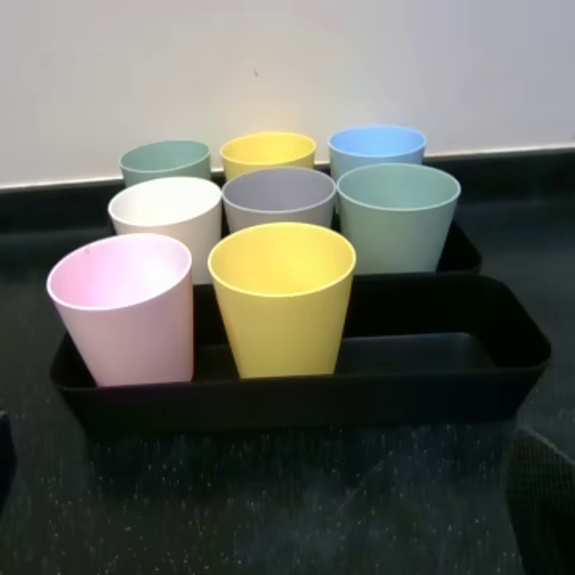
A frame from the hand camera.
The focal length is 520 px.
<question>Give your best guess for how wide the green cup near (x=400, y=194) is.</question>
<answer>0.068 m.</answer>
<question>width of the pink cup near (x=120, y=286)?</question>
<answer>0.066 m.</answer>
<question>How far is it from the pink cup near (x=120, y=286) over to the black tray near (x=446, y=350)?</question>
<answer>0.206 m.</answer>
